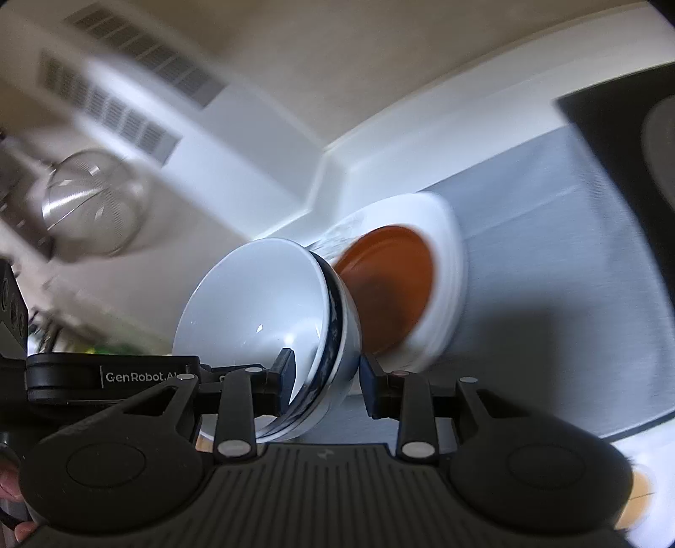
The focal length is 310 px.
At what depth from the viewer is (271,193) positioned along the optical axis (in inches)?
18.17

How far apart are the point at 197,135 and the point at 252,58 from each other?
6.17 inches

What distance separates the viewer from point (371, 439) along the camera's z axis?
252 millimetres

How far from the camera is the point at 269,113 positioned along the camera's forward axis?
0.459 meters

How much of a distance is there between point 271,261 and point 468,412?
152 mm

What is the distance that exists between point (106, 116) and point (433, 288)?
1.667ft

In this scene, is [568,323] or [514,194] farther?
[514,194]

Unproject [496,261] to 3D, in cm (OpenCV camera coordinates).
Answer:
(14.9, -1.8, 24.6)

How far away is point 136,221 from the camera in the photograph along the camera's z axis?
16.54 inches

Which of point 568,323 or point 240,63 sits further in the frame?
point 240,63

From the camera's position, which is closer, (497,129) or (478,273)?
(478,273)

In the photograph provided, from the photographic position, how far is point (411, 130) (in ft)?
1.432

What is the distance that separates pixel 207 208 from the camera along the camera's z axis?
51.5 centimetres

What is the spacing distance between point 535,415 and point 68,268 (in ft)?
1.660

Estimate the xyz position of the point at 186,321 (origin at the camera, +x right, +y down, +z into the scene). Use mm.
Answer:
(-95, 27, 209)

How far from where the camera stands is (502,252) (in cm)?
24.5

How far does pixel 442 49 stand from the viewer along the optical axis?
32.4 centimetres

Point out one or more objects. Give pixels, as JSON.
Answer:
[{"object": "round amber-brown glass plate", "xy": [388, 286]}]
